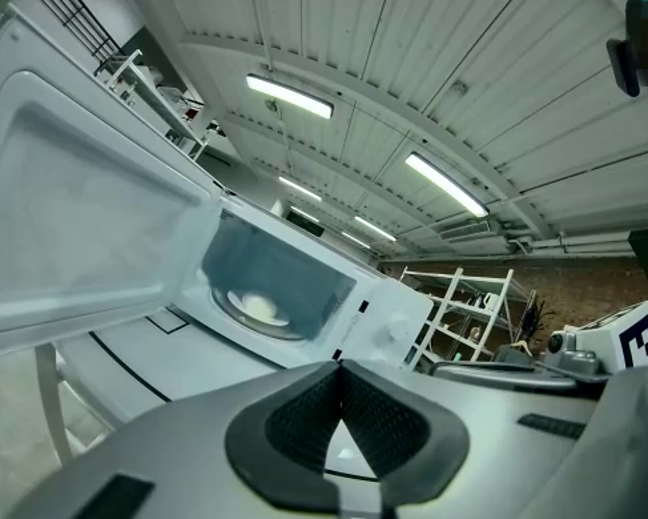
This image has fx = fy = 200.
Q1. Is the dish seen at (260, 308) less than 20cm out from the lens? Yes or no?
A1. no

Q2. Is point (272, 292) less than 90cm out from the lens? Yes or no?
A2. yes

Q3. Is point (172, 290) less than 20cm out from the lens? Yes or no?
A3. no

Q4. Is point (174, 257) less than 10cm out from the lens? Yes or no?
A4. no

